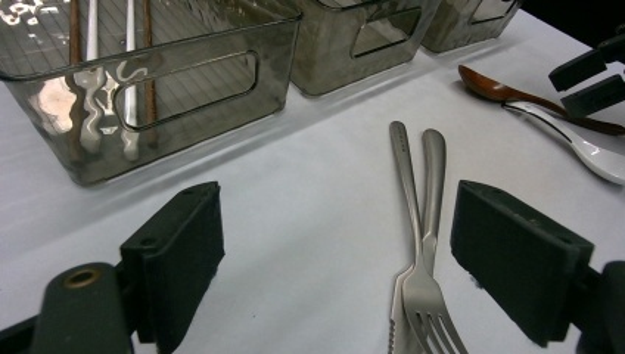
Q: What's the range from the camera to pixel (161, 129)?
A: In camera coordinates, pixel (161, 129) has a depth of 0.186 m.
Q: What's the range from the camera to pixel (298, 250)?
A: The picture puts pixel (298, 250) at a depth of 0.186 m.
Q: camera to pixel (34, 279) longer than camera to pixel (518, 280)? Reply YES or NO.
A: YES
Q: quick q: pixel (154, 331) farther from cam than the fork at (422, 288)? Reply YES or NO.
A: NO
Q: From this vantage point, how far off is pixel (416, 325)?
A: Seen from the camera, pixel (416, 325) lies at a depth of 0.168 m.
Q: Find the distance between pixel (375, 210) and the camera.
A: The distance between the lens and pixel (375, 210) is 0.214 m.
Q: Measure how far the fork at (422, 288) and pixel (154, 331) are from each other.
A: The segment joining the fork at (422, 288) and pixel (154, 331) has a length of 0.152 m.
